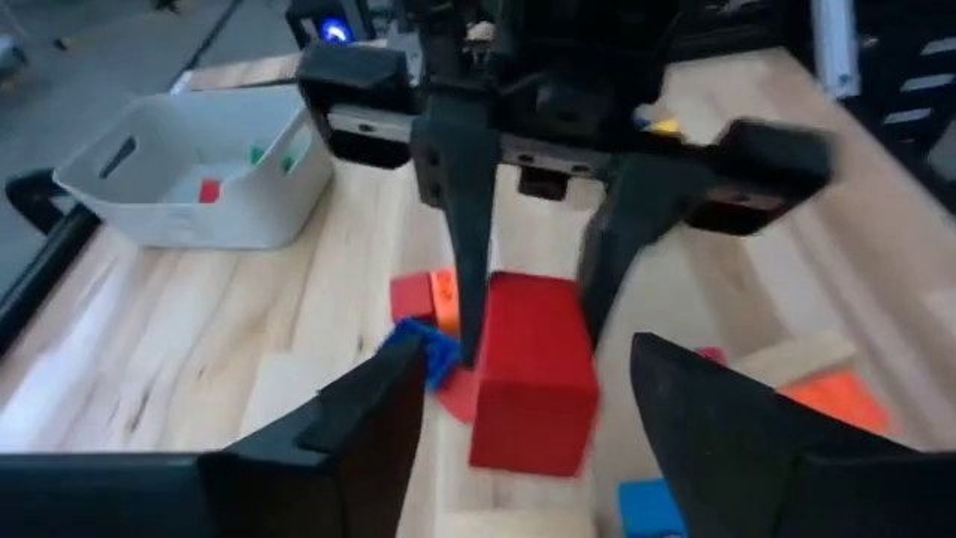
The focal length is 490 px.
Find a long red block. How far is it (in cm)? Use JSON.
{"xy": [535, 411], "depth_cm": 11.4}
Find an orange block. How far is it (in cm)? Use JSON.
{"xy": [442, 277], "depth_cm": 34.5}
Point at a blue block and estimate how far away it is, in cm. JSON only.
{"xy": [643, 492], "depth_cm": 23.9}
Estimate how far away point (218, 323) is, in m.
0.374
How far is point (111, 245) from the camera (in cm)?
46.1
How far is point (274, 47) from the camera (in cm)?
274.2
